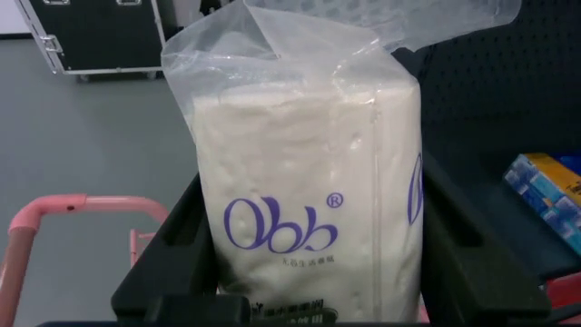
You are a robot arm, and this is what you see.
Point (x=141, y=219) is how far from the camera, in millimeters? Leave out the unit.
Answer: 1429
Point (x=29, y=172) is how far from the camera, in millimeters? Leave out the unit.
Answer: 1633
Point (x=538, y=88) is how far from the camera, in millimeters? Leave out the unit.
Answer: 575
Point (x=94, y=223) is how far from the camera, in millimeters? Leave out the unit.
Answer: 1438
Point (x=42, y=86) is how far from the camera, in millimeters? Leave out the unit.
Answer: 2166
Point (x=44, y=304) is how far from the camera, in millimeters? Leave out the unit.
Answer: 1184
